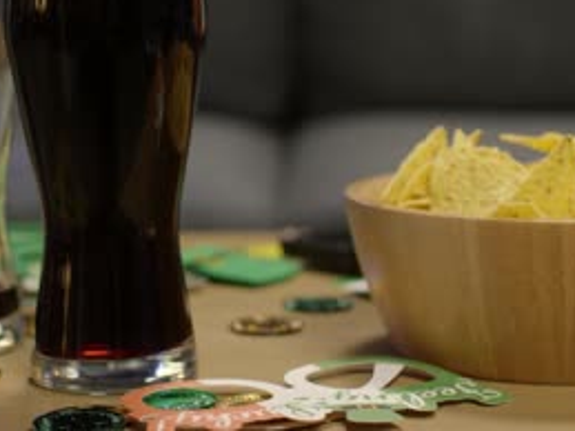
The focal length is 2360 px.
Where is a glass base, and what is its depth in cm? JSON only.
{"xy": [114, 372], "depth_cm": 101.0}
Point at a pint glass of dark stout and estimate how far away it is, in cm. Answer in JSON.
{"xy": [109, 138], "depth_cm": 99.9}
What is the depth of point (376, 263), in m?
1.062
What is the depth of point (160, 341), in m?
1.019
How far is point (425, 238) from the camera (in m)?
1.022
